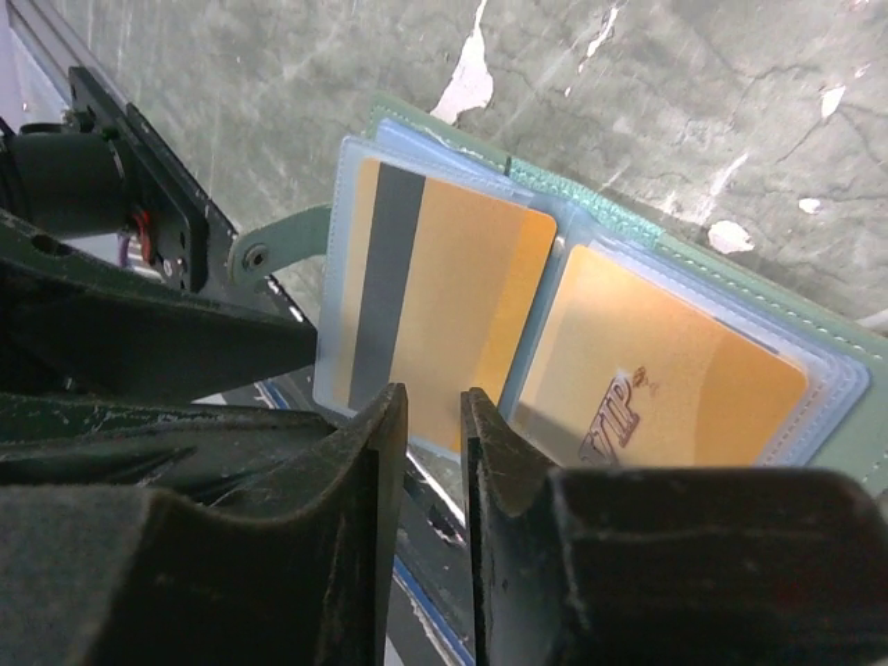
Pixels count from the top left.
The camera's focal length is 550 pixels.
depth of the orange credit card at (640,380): 0.122 metres.
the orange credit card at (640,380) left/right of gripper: Right.
